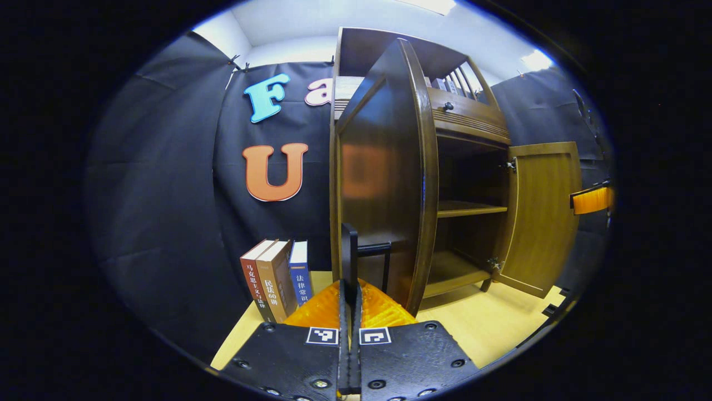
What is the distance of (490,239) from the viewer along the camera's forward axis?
0.481 metres

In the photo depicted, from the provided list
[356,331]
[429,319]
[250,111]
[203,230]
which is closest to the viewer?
[356,331]

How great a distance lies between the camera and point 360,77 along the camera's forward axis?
32.2 centimetres

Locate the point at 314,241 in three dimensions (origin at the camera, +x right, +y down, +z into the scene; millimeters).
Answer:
(-184, 209, 817)

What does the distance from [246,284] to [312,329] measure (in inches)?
39.35

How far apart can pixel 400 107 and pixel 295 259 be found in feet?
1.176

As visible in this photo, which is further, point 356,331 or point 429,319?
point 429,319

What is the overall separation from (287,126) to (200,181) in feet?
1.657

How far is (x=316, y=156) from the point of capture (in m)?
0.789

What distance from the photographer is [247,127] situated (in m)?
0.704

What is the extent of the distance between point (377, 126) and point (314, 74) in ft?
3.172

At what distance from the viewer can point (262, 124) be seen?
28.40 inches

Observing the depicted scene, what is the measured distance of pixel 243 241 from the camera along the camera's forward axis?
0.751 metres

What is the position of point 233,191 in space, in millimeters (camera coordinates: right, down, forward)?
(-566, -65, 709)

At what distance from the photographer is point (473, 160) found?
1.892 feet

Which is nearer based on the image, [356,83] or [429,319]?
[356,83]

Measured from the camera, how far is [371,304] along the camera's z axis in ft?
0.315

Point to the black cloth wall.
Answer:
(167, 195)
